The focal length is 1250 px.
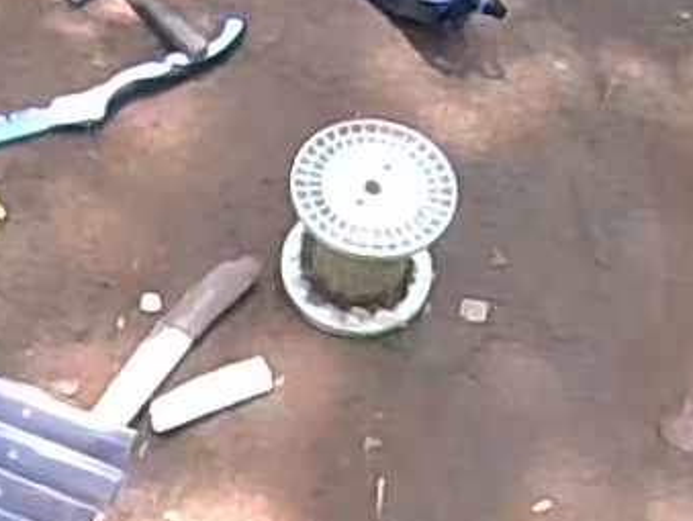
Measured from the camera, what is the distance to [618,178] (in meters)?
1.856

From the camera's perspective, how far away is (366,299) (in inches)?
62.73

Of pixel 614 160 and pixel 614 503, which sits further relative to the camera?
pixel 614 160

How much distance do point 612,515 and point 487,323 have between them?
0.935ft

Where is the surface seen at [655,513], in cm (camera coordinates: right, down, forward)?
(36.3, 29.8, 151.6)

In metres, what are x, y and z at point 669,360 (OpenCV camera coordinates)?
(0.418, 0.129, 1.656)

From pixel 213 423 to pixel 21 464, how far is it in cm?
50.1

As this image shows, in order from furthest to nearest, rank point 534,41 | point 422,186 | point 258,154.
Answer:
point 534,41 > point 258,154 > point 422,186

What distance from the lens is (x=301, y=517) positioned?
1458 millimetres

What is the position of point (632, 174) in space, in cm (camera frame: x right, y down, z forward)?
(42.1, -12.7, 185.9)

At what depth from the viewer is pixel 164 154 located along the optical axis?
169.6 centimetres

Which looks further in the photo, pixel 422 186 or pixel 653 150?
pixel 653 150

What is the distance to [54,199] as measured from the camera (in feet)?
5.286

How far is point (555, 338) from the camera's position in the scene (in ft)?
5.319

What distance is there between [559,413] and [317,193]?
1.362ft

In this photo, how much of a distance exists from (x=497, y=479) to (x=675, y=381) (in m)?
0.292

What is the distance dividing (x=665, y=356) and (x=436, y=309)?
0.306m

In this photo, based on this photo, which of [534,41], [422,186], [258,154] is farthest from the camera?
[534,41]

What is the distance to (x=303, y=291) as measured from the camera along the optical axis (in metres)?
1.604

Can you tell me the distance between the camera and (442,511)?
1.495 m

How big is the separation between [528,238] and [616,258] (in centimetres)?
15.5

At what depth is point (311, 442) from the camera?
151.3cm

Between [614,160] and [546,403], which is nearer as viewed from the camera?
[546,403]
